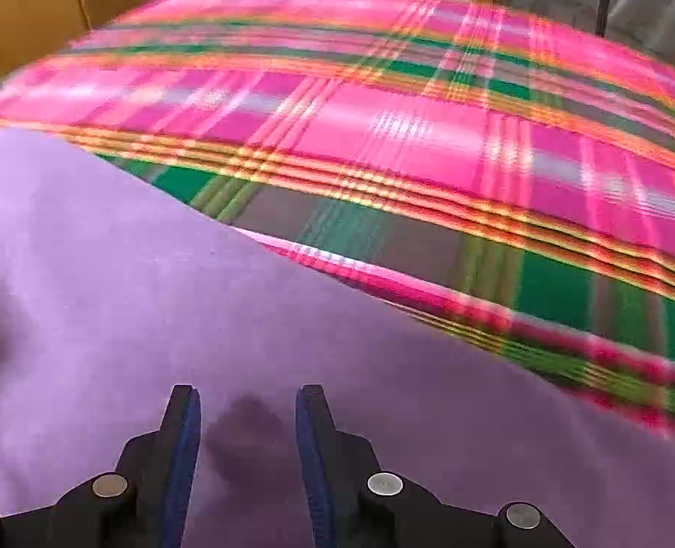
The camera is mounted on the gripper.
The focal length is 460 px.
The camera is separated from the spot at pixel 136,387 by 5.7 in.
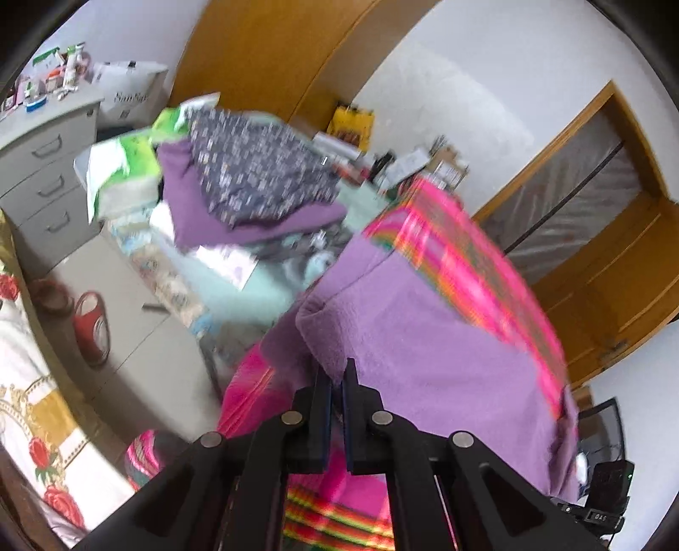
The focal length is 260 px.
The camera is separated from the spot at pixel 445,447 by 2.4 in.
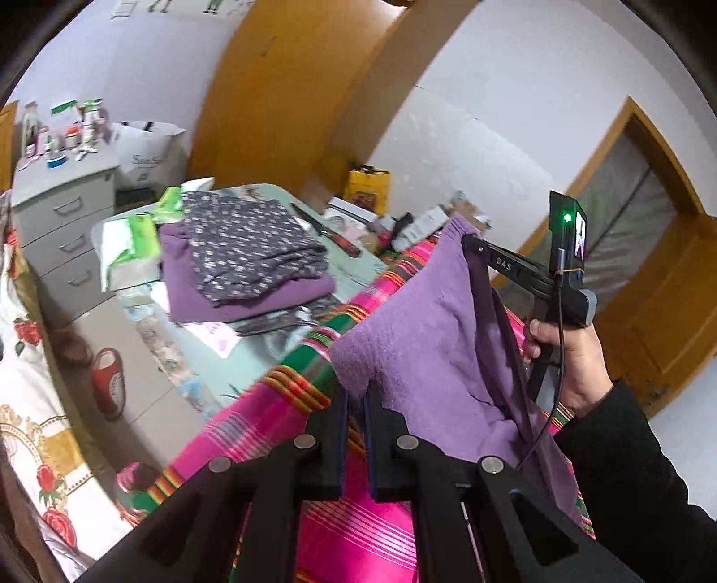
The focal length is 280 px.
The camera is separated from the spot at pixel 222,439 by 7.0 in.
